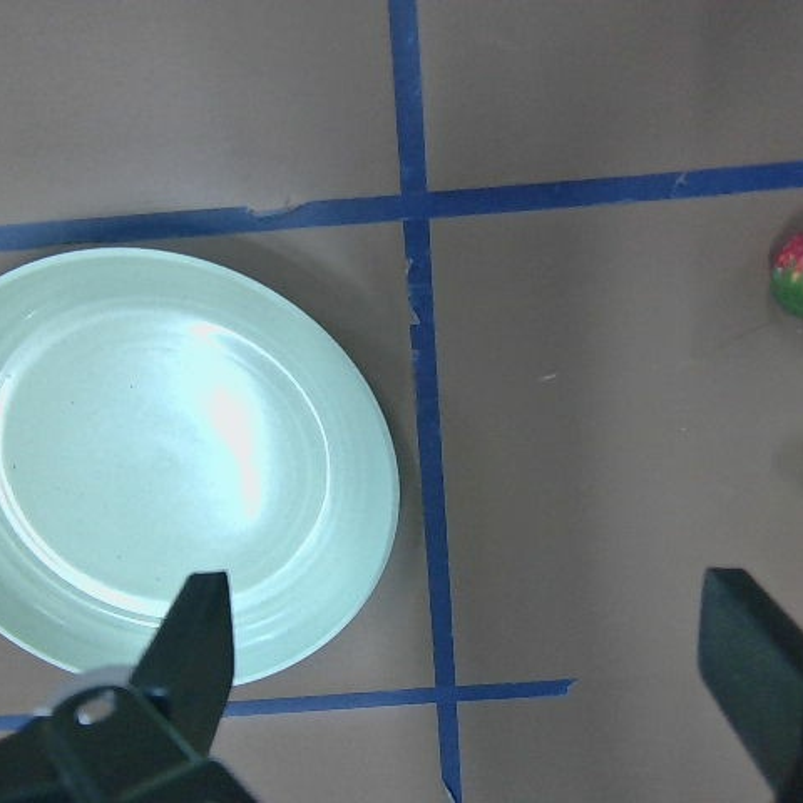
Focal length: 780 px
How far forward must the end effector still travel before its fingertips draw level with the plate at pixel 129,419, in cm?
About 16.1 cm.
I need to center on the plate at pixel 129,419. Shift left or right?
Left.
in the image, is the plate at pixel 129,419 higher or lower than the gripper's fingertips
Higher.
